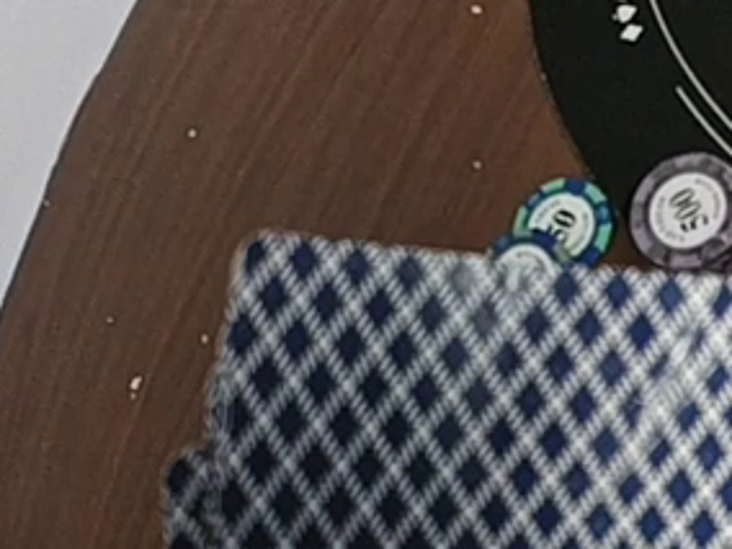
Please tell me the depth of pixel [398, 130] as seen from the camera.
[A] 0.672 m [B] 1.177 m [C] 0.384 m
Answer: C
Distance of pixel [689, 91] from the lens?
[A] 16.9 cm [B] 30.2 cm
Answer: B
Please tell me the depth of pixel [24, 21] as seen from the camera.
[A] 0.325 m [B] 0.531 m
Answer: B
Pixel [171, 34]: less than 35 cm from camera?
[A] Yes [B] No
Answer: B
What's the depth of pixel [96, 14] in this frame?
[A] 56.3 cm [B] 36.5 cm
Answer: A
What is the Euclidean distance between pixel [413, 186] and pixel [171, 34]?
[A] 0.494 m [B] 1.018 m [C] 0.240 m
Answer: C
